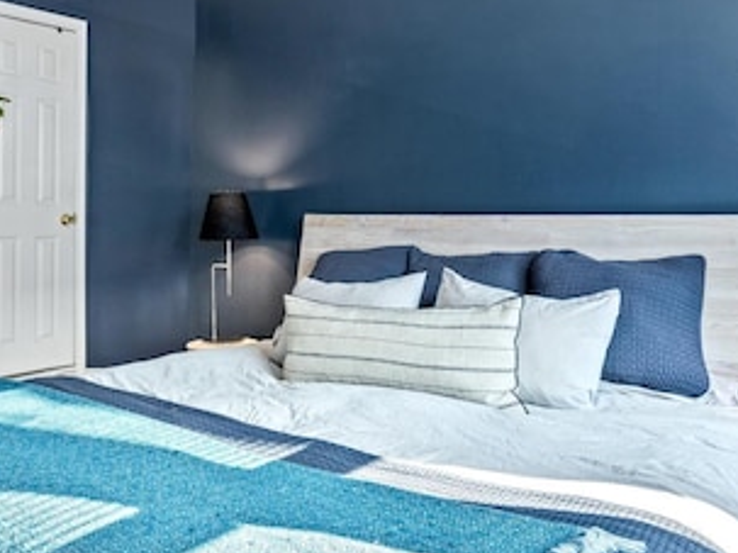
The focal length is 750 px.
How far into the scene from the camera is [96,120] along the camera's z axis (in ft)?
14.1

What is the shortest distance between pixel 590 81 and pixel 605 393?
131 cm

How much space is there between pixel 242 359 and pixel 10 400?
3.09 ft

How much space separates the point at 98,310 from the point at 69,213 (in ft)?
2.06

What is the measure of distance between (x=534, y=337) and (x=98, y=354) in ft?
9.88

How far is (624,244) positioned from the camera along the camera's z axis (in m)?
2.91

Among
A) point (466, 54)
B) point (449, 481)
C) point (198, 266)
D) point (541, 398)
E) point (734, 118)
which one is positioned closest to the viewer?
point (449, 481)

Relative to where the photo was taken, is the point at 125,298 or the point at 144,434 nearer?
the point at 144,434

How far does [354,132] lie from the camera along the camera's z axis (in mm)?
3698

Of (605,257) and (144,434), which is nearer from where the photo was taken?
(144,434)

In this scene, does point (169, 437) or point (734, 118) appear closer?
point (169, 437)

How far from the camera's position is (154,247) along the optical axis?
4.43 m

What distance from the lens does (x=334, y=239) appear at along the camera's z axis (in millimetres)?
3635

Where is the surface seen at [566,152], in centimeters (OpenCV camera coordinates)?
(78, -51, 315)

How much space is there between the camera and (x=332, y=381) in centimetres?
240

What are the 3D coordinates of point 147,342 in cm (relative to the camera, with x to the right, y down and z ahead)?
(-137, 40, 449)

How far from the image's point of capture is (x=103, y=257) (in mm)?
4413

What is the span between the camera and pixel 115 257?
4431mm

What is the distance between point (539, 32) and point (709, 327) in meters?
1.33

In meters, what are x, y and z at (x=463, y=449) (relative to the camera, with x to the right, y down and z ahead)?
(0.21, 0.40, 1.84)

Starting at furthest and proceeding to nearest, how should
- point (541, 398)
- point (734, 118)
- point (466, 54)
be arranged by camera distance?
point (466, 54), point (734, 118), point (541, 398)

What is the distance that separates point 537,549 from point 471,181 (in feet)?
7.75

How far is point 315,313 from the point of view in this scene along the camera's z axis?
8.15 feet
